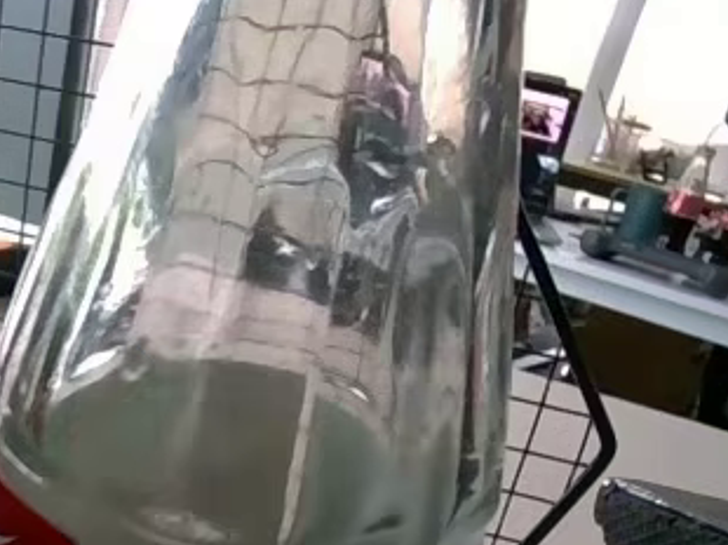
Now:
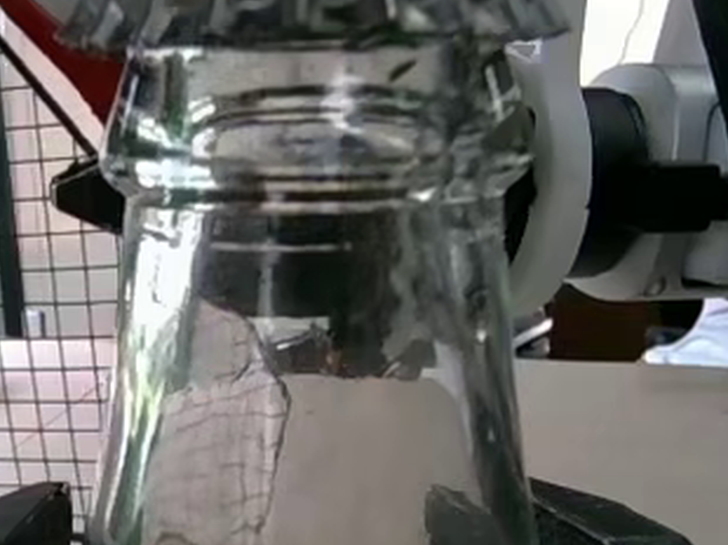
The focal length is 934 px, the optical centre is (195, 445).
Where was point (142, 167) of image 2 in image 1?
out of view
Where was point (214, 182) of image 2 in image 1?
out of view
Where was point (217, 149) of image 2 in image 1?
out of view
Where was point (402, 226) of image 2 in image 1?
out of view
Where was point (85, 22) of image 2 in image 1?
out of view
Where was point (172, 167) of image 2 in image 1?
out of view
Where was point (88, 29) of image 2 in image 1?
out of view
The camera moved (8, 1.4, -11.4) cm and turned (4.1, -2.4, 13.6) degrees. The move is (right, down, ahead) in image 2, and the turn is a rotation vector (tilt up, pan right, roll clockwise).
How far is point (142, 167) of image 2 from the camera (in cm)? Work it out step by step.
Match in image 1: out of view, so can't triangulate
Estimated depth ≈ 7.7 cm
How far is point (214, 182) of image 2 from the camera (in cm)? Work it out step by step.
Match in image 1: out of view, so can't triangulate
Estimated depth ≈ 7.3 cm
